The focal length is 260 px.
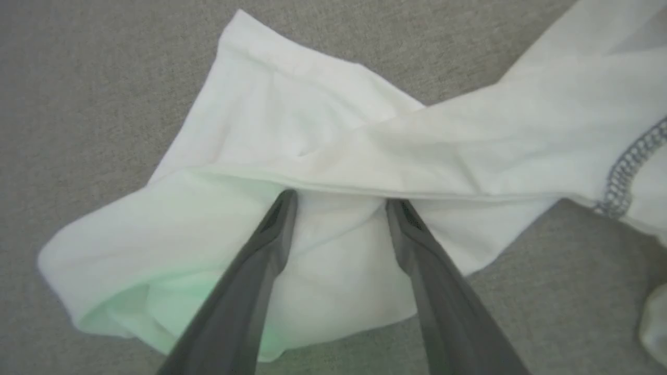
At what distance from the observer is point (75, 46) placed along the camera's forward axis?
0.152m

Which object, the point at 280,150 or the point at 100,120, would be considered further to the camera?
the point at 100,120

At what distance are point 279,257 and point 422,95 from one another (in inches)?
3.23

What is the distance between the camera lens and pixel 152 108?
0.130 meters

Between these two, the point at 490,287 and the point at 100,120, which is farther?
the point at 100,120

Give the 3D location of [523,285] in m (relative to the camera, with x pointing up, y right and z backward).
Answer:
(-0.039, 0.070, -0.090)

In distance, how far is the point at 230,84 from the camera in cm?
11.5

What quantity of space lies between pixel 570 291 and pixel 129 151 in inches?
7.93

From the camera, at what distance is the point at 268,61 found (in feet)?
0.365

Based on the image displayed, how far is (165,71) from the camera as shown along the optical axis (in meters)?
0.131

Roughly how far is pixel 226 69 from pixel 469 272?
0.130m

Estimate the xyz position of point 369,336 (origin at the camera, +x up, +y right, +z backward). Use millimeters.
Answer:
(-62, 15, -99)

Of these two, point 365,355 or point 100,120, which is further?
point 100,120

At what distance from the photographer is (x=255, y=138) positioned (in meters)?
0.109

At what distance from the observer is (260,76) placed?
0.368 feet

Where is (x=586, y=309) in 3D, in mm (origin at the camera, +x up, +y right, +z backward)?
(-47, 91, -86)

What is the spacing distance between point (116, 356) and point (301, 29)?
0.180m

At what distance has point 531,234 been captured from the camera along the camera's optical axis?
9.0 centimetres

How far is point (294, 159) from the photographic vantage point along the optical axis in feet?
0.338

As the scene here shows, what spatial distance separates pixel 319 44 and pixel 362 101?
0.120 ft

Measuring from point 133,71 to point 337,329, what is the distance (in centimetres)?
16.5
